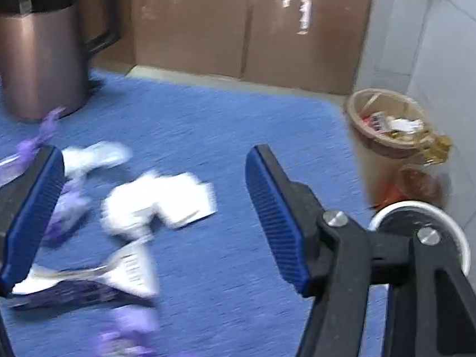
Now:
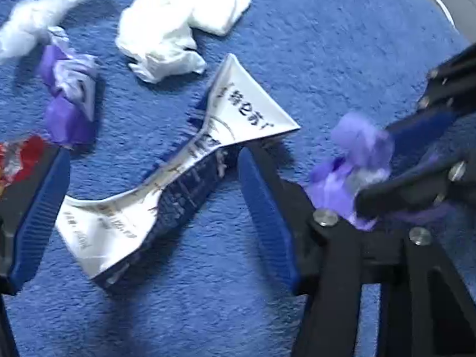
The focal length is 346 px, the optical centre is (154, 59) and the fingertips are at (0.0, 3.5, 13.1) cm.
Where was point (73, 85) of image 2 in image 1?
[67, 209]
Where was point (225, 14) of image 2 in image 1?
[184, 215]
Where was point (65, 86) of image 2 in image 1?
[62, 208]
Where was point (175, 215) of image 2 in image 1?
[64, 299]
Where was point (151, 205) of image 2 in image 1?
[53, 284]
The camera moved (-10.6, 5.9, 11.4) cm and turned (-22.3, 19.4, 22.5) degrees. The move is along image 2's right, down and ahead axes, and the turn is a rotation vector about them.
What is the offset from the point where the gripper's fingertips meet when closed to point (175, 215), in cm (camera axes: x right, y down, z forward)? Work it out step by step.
Same point in image 1: (64, 299)
Lens distortion: noticeable, but triangulation still works here
With the camera's turn undone = (64, 299) rotated by (22.3, -19.4, -22.5) degrees = (27, 186)
Shift in x = 27 - 175 = -148 px
Pixels from centre = 27 - 154 = -127 px
Depth = (focal length * move right - pixels from centre * move ahead) / shift = (346 * (-10.6) - (-127) * 11.4) / (-148) = (-3667.6 - (-1447.8)) / (-148) = -2219.8 / (-148) = 15.0 cm
Right of the camera ~ 1.0 cm
Down from the camera ~ 7.3 cm
From the fingertips = (right, down, depth) - fingertips = (1.0, 7.3, 15.0) - (0.0, 3.5, 13.1) = (1.0, 3.8, 1.9) cm
If I closed now, would that point be between the fingertips? no
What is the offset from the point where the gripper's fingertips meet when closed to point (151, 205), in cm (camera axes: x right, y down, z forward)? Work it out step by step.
Same point in image 1: (53, 284)
Lens distortion: noticeable, but triangulation still works here
With the camera's turn undone = (53, 284) rotated by (22.3, -19.4, -22.5) degrees = (11, 181)
Shift in x = 11 - 151 = -140 px
Pixels from centre = 11 - 154 = -143 px
Depth = (focal length * move right - pixels from centre * move ahead) / shift = (346 * (-10.6) - (-143) * 11.4) / (-140) = (-3667.6 - (-1630.2)) / (-140) = -2037.4 / (-140) = 14.6 cm
Right of the camera ~ -0.2 cm
Down from the camera ~ 6.6 cm
From the fingertips = (right, down, depth) - fingertips = (-0.2, 6.6, 14.6) - (0.0, 3.5, 13.1) = (-0.2, 3.1, 1.5) cm
If I closed now, would that point be between the fingertips? no
